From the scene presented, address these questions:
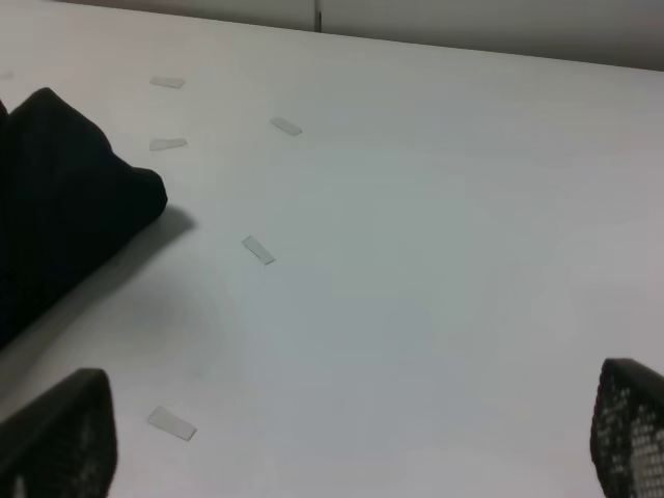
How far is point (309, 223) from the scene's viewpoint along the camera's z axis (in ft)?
1.64

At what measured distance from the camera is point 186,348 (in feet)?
1.38

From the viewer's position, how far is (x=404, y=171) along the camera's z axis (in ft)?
1.79

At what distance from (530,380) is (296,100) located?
0.34 meters

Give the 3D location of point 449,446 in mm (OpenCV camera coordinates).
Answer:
(69, 118, 381)

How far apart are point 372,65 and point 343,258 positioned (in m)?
0.26

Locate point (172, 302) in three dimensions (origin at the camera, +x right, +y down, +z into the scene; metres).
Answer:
(-0.114, 0.037, 0.445)

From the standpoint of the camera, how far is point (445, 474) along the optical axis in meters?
0.37

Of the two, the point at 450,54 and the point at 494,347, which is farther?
the point at 450,54

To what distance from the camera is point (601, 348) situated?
431 millimetres

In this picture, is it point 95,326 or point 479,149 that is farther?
point 479,149

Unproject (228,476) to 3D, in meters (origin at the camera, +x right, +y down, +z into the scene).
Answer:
(-0.060, 0.130, 0.364)

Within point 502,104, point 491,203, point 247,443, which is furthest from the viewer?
point 502,104

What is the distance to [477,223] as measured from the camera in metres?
0.51

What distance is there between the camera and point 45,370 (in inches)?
15.89

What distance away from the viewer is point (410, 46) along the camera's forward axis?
67.4cm

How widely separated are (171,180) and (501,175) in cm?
27.9

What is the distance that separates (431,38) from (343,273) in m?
0.35

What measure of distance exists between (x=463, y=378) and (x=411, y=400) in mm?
39

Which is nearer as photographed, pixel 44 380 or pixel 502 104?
pixel 44 380

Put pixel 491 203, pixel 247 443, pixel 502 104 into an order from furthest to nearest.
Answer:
pixel 502 104
pixel 491 203
pixel 247 443

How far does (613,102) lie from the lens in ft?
2.03

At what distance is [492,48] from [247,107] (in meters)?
0.28
